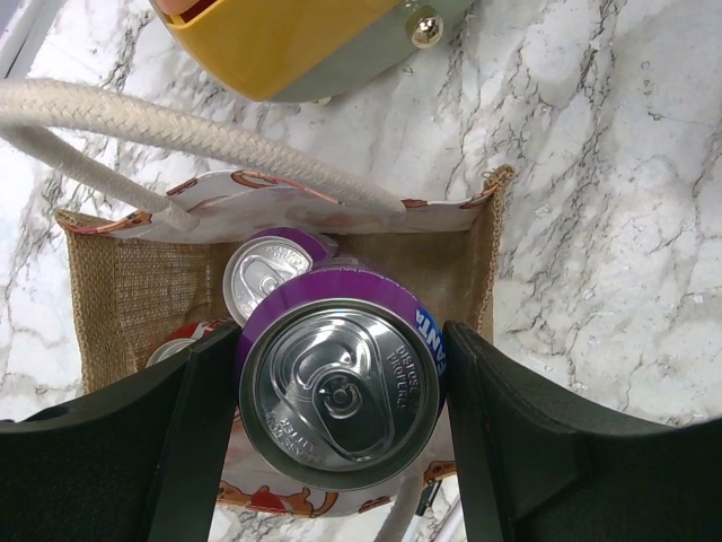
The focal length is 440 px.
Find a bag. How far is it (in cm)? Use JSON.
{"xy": [147, 270], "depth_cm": 25.8}
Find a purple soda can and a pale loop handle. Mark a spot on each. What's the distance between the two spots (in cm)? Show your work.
Purple soda can: pixel (342, 361), depth: about 11.5 cm
Pale loop handle: pixel (34, 104), depth: about 9.9 cm
Difference across the image: about 9.2 cm
Depth difference = 11.5 - 9.9 = 1.6 cm
Straight-line distance = sqrt(difference across the image^2 + depth difference^2) = sqrt(9.2^2 + 1.6^2) = 9.3 cm
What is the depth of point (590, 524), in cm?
5.6
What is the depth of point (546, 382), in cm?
9.2
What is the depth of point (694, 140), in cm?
30.3
